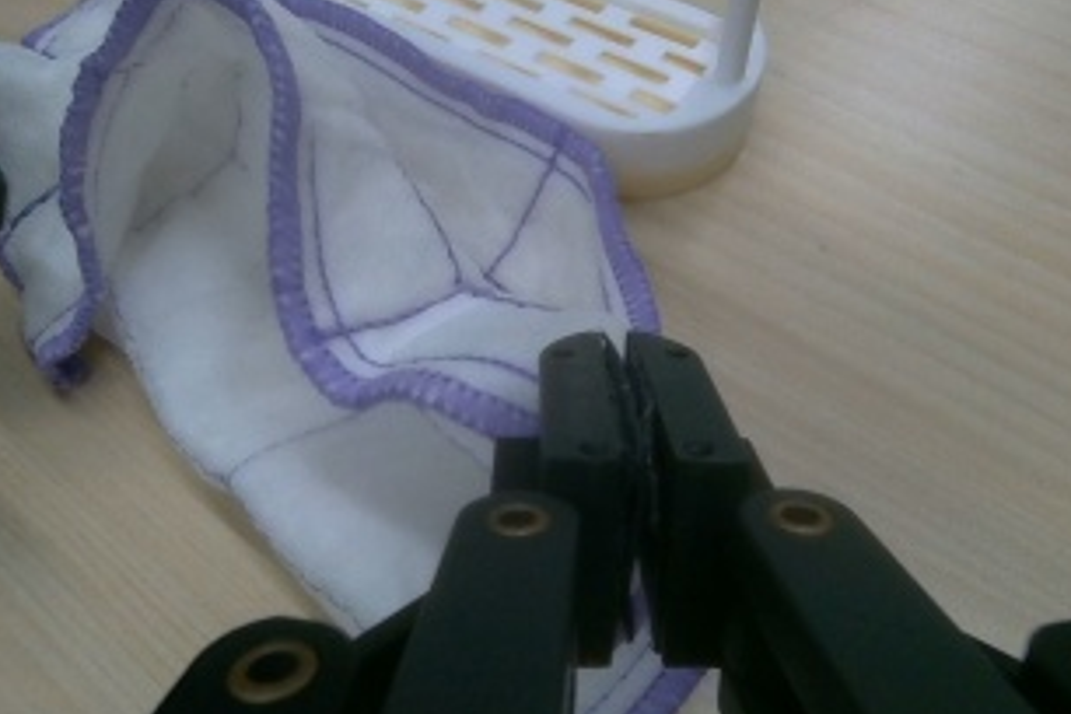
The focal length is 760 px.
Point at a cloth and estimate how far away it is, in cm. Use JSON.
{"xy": [313, 218], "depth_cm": 16.4}
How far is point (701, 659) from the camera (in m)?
0.079
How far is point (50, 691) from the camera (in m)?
0.153
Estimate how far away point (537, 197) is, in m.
0.189
